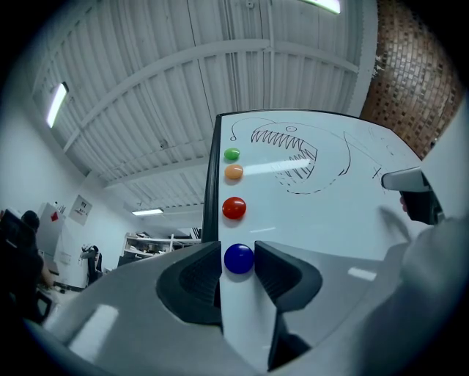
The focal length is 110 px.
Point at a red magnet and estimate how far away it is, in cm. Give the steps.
Position in the image: (233, 208)
Edges: (222, 208), (245, 208)
Size in pixels = 245 - 222 = 23 px
True size ≈ 2.8 cm
Depth = focal length × true size / size in pixels = 110 × 2.8 / 23 = 13.4 cm
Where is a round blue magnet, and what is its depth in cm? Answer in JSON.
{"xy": [238, 256], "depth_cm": 9.9}
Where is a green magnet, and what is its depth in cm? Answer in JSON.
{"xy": [231, 153], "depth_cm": 19.8}
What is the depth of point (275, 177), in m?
0.162
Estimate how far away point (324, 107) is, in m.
1.240
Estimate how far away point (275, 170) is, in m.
0.171
